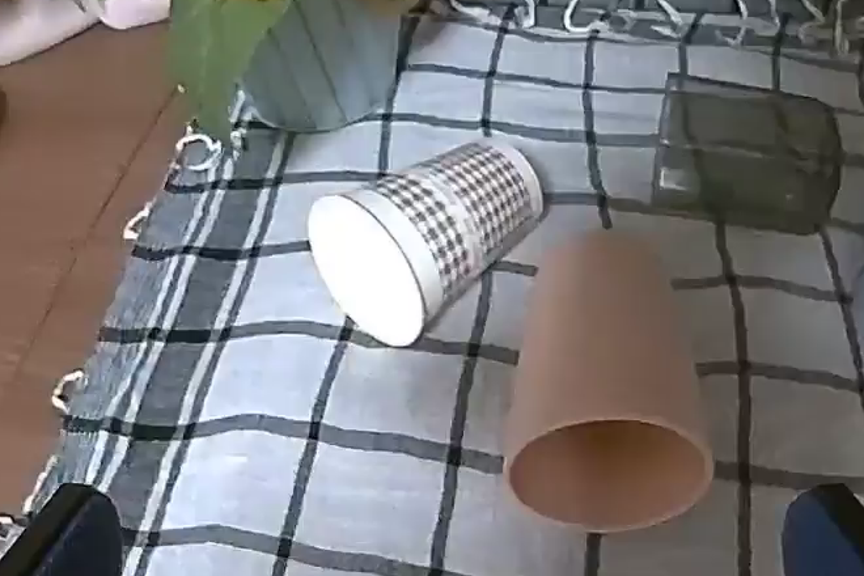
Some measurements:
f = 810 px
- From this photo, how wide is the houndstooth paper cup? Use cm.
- About 5.8 cm.
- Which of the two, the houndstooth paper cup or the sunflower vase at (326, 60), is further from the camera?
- The sunflower vase.
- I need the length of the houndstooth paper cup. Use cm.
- About 10.8 cm.
